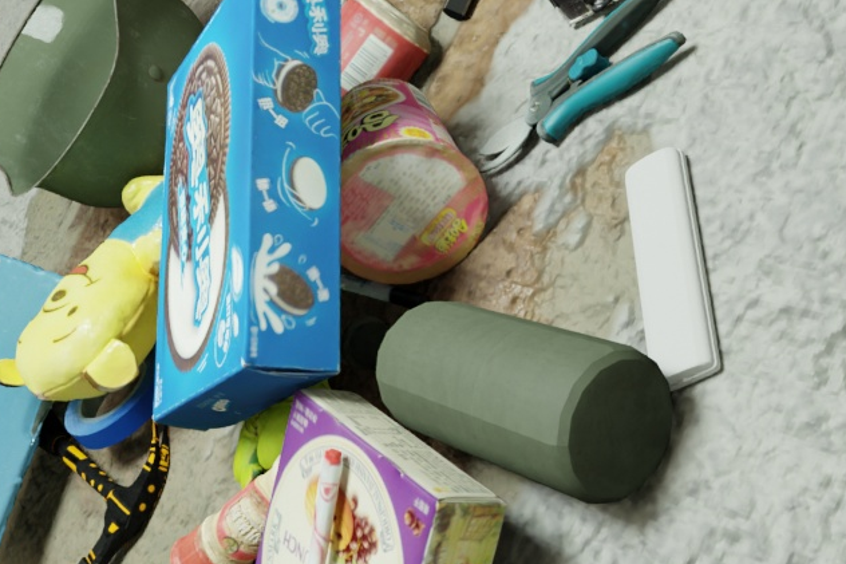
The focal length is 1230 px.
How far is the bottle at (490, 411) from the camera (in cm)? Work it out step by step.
Edges: (358, 325), (668, 449)
Actual size across the view ≈ 16.7 cm
Size in pixels = √((668 - 358)² + (449 - 325)²) = 334 px
Depth = focal length × actual size / size in pixels = 1230 × 16.7 / 334 = 61.5 cm
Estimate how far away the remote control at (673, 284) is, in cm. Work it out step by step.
Edges: (649, 153), (688, 386)
Actual size across the view ≈ 11.3 cm
Size in pixels = √((688 - 649)² + (386 - 153)²) = 236 px
Depth = focal length × actual size / size in pixels = 1230 × 11.3 / 236 = 58.9 cm
